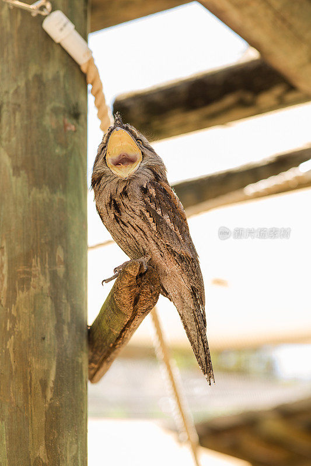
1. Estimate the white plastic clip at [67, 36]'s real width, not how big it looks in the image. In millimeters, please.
38 mm
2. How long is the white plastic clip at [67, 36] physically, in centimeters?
10.2 cm
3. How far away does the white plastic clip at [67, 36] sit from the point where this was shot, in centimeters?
135.1 cm
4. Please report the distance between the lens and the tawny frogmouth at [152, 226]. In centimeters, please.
118.2 cm
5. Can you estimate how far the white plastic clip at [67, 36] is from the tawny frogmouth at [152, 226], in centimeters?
39.4 cm
